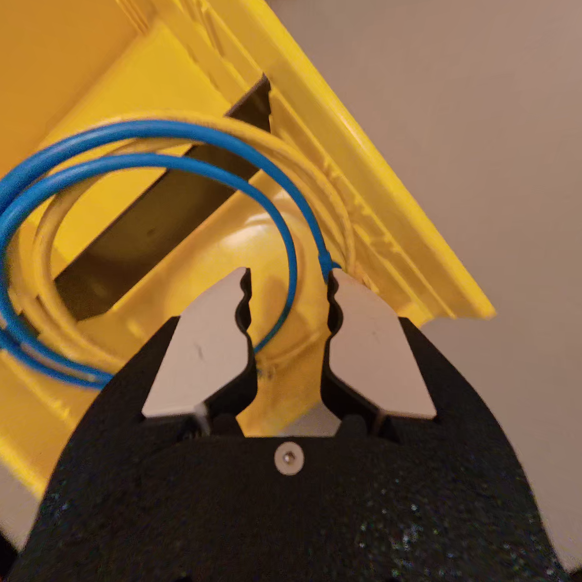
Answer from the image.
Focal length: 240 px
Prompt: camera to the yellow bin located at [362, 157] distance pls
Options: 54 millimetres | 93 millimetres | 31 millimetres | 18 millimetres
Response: 93 millimetres

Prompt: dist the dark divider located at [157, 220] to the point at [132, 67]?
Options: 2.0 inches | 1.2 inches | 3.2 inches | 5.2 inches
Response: 5.2 inches

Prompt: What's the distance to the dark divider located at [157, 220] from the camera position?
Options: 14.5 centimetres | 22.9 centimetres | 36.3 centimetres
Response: 14.5 centimetres

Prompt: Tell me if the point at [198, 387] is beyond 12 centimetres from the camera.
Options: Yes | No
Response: No

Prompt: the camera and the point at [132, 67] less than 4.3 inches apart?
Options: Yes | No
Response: No

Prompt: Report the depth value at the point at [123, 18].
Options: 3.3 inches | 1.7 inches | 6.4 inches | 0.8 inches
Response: 6.4 inches

